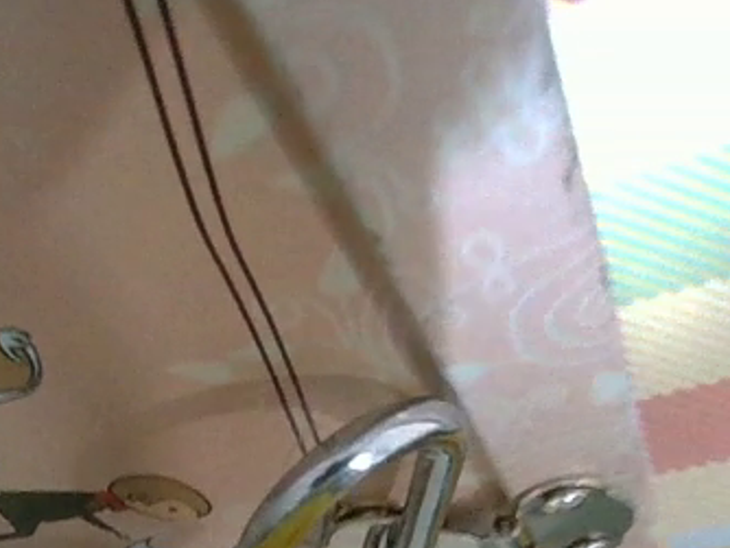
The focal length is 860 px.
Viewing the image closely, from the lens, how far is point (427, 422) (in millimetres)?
78

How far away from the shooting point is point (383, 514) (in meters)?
0.10

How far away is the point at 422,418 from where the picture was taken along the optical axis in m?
0.08

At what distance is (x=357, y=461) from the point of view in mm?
76
